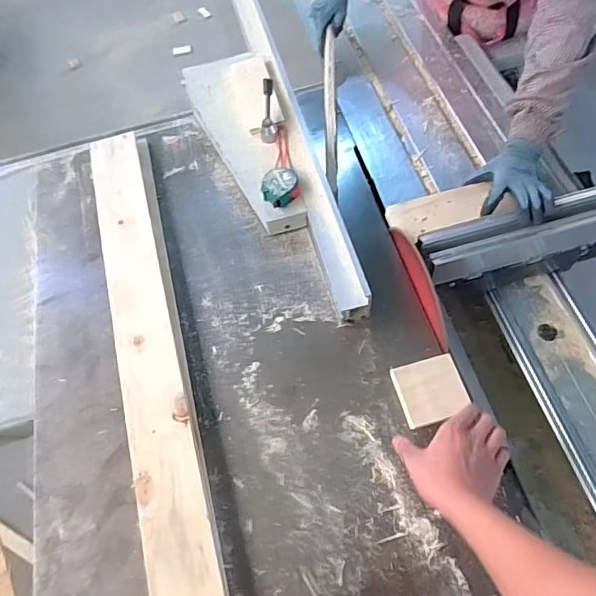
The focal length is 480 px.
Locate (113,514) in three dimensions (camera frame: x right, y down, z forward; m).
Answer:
(-0.251, 0.295, 0.656)

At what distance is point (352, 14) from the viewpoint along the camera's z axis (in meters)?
1.12

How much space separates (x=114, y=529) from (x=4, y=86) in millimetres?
1911

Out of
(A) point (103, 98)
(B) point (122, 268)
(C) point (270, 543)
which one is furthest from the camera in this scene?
(A) point (103, 98)

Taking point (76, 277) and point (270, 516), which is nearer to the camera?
point (270, 516)

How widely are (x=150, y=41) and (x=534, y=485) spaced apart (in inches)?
86.69

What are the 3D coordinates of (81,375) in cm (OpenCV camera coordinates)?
(-34.4, 12.3, 76.6)

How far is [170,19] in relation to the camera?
2120mm

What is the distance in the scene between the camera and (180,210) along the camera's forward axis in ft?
2.97

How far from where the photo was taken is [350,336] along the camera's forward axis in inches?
30.56

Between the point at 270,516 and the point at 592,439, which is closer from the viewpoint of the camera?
the point at 270,516

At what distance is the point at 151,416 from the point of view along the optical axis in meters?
0.69

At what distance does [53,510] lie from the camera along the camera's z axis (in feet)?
2.17

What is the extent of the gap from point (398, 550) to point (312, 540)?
0.11 m

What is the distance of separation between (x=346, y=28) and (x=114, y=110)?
1.30 meters

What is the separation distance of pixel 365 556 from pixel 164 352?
15.69 inches

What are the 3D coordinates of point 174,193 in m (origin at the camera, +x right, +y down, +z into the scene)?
(-0.236, -0.199, 0.924)

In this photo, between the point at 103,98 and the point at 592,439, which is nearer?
the point at 592,439

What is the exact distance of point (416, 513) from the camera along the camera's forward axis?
644 mm

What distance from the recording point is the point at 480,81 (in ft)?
3.32

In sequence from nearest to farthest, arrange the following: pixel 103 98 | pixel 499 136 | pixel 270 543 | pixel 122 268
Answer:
pixel 270 543, pixel 122 268, pixel 499 136, pixel 103 98

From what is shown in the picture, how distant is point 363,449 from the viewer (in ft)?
2.27

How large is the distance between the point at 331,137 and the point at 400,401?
0.51m
